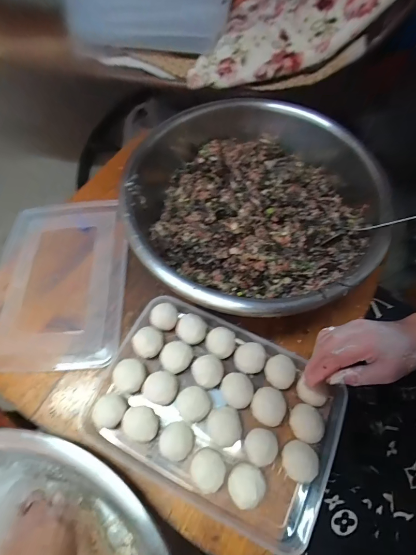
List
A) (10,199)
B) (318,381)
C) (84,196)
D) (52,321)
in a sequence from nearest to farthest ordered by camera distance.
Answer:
1. (318,381)
2. (52,321)
3. (84,196)
4. (10,199)

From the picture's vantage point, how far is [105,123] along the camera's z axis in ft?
4.073

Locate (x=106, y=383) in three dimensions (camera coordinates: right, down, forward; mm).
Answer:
(-145, 153, 445)

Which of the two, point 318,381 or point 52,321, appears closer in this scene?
point 318,381

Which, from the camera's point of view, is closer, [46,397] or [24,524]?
[24,524]

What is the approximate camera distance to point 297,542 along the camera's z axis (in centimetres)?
34.5

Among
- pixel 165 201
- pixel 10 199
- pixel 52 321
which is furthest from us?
pixel 10 199

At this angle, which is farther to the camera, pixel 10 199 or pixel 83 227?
pixel 10 199

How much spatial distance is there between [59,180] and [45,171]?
0.217 feet

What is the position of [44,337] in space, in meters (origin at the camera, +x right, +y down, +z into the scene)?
(-0.250, 0.092, 0.473)

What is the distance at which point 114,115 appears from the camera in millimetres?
1219

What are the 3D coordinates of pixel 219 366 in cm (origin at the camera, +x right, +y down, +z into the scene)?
(1.5, 12.3, 43.0)

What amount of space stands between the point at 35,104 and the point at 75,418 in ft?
4.538

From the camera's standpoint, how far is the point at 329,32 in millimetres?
551

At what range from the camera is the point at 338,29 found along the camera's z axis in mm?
542

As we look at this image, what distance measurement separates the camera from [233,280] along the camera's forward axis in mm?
446

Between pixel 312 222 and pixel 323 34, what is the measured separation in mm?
379

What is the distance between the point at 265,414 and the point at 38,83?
1426 mm

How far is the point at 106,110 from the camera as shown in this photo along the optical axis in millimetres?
1251

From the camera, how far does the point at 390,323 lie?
0.359 m

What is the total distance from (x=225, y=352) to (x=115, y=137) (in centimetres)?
118.9

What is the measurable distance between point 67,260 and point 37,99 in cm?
112.4

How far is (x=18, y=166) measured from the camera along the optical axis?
4.454 feet
